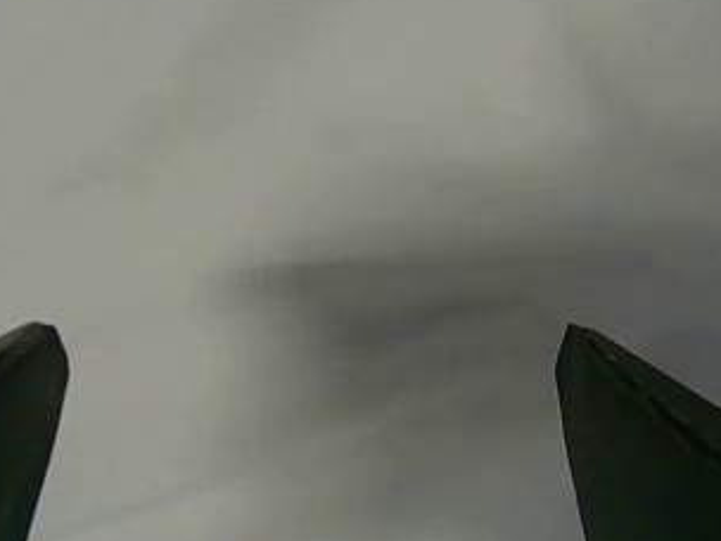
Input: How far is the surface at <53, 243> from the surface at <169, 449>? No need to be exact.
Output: It comes to 0.06 m.
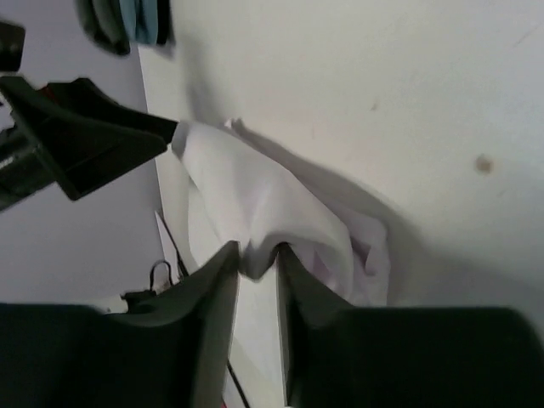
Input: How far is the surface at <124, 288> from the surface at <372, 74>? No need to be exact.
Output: It comes to 1.04 m.
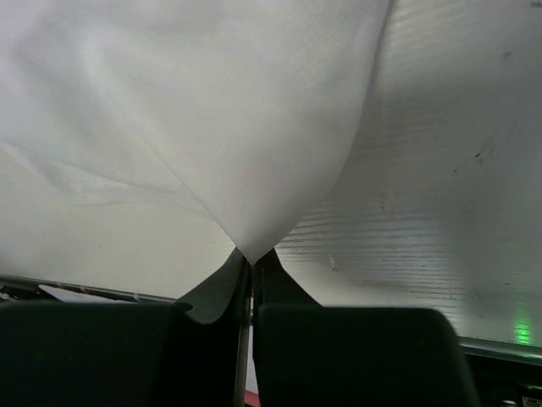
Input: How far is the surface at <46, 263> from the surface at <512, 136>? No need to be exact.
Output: It comes to 0.40 m.
